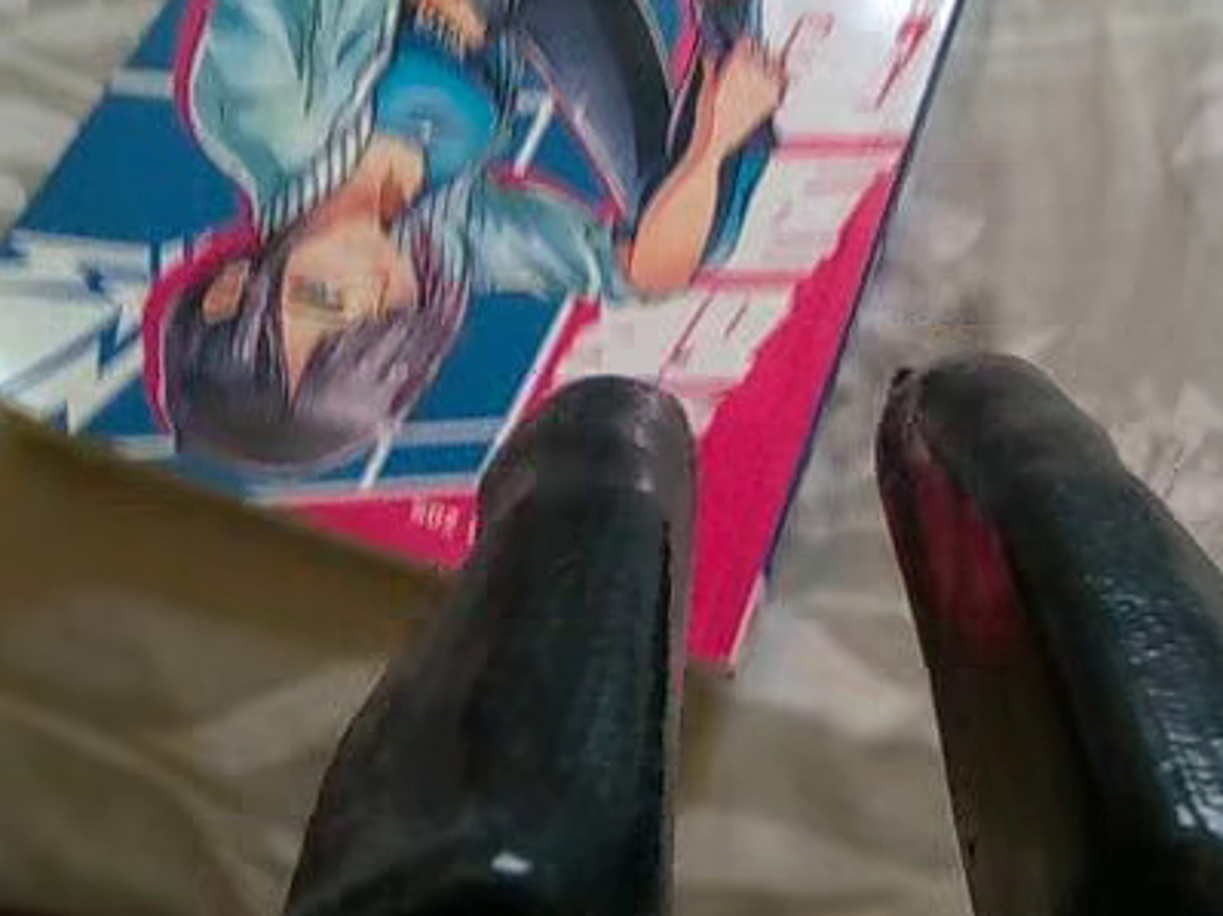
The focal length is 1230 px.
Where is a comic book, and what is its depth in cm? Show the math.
Location: (531, 90)
Edge pixels: (168, 2), (875, 248)
Size in the image = sqrt((875 - 168)**2 + (248 - 2)**2) = 749 px
Actual size ~ 14.8 cm
Depth = focal length * actual size / size in the image = 1230 * 14.8 / 749 = 24.3 cm
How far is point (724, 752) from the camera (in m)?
0.22
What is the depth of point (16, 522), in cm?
22.7
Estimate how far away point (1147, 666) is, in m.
0.06
